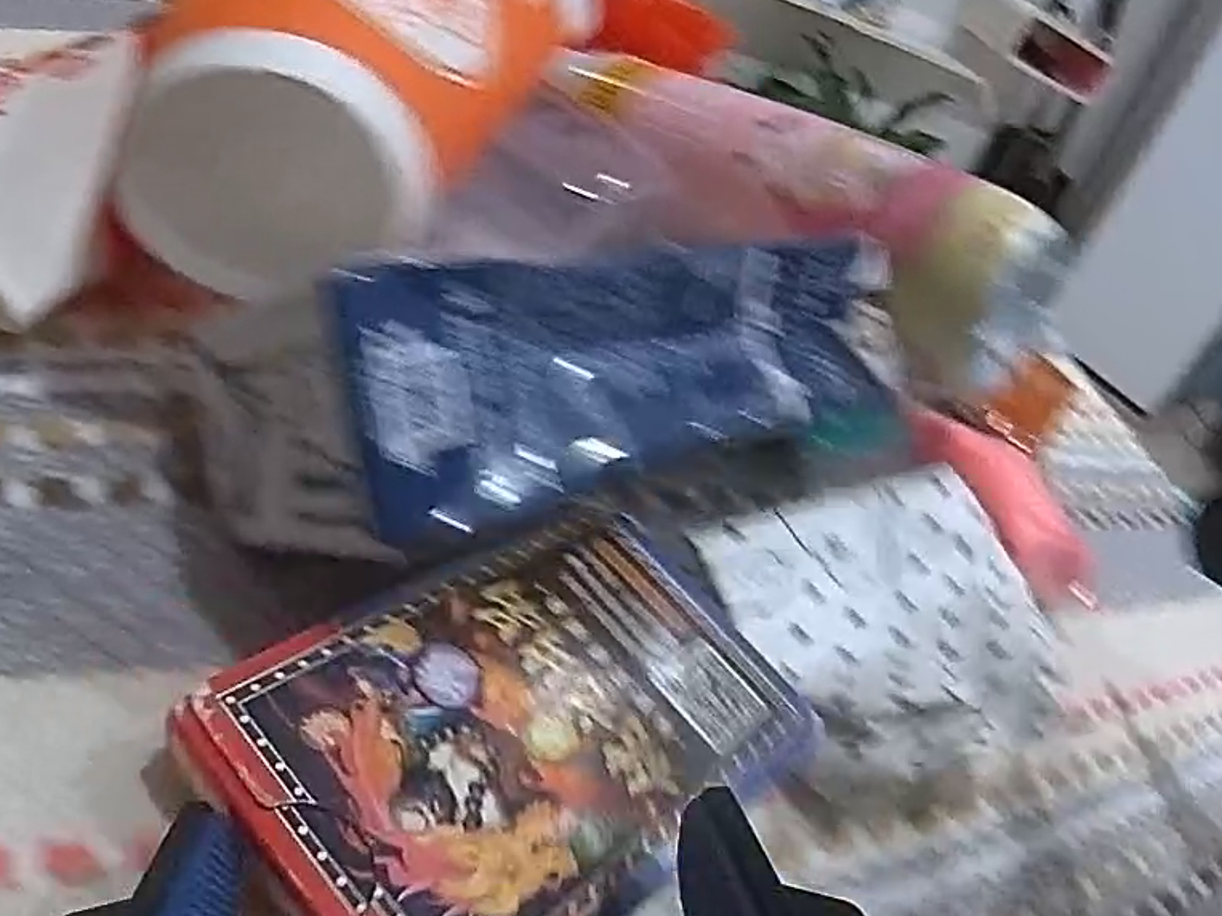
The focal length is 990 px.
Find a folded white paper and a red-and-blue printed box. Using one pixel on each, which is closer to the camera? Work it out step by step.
Folded white paper: pixel (4, 188), depth ≈ 18.7 cm
Red-and-blue printed box: pixel (484, 748), depth ≈ 14.1 cm
Comparison: 14.1 < 18.7
Closer to the camera: red-and-blue printed box
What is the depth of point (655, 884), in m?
0.136
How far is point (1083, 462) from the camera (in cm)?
31.5
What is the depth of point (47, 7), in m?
0.303
